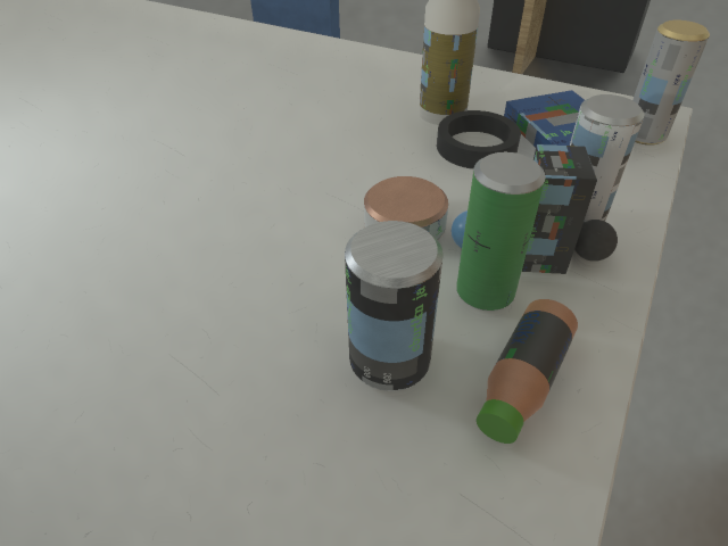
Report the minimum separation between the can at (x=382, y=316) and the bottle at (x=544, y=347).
46 millimeters.
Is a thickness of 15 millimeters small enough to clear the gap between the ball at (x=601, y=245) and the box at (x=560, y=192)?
Nope.
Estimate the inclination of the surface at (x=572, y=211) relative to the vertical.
0 degrees.
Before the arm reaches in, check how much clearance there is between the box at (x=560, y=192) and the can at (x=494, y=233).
20 millimeters.
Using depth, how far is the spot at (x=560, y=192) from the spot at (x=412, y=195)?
151 millimeters.
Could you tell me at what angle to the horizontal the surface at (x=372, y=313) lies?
90 degrees.
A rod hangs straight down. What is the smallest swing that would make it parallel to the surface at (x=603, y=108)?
90 degrees.
